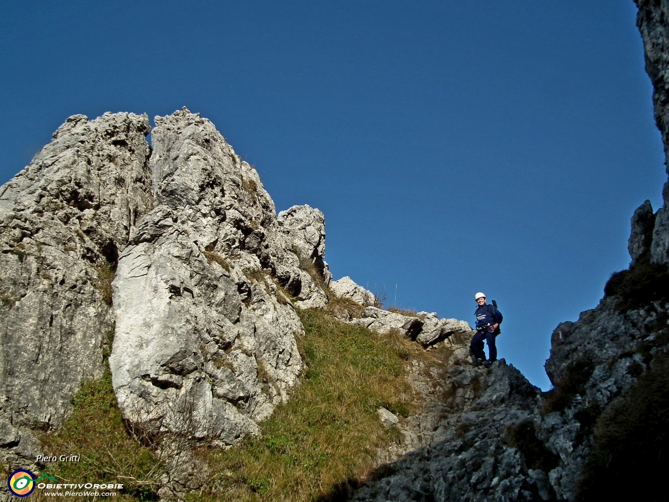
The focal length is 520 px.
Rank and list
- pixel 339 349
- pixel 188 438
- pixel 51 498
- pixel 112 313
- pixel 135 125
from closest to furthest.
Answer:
pixel 51 498 < pixel 188 438 < pixel 112 313 < pixel 339 349 < pixel 135 125

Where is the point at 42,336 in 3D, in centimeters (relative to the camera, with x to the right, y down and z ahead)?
(-743, 217, 1323)

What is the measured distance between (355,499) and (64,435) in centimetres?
705

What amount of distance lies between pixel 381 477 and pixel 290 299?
11013mm

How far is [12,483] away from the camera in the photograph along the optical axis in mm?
10648

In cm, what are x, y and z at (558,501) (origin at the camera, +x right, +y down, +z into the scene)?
(400, 447, 930)

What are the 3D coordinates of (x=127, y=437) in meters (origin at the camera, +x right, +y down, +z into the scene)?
(-5.00, 4.50, 12.59)

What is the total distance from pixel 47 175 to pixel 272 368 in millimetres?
9832

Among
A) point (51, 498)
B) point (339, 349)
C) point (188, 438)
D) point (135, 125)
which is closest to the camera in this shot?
point (51, 498)

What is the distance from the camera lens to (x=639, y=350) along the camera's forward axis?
35.1ft

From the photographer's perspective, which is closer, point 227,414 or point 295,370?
point 227,414

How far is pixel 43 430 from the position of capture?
12102mm

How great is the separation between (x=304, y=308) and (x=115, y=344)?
412 inches

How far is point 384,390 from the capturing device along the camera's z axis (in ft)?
57.2

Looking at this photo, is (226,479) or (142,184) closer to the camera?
(226,479)

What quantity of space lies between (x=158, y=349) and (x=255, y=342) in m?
3.82

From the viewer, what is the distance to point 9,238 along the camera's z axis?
1445 centimetres

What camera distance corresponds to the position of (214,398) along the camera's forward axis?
14.2 meters

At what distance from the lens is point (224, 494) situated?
12141 millimetres

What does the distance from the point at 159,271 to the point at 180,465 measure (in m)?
5.94

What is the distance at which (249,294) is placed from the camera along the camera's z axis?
18.5m

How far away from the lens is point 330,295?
86.8 feet
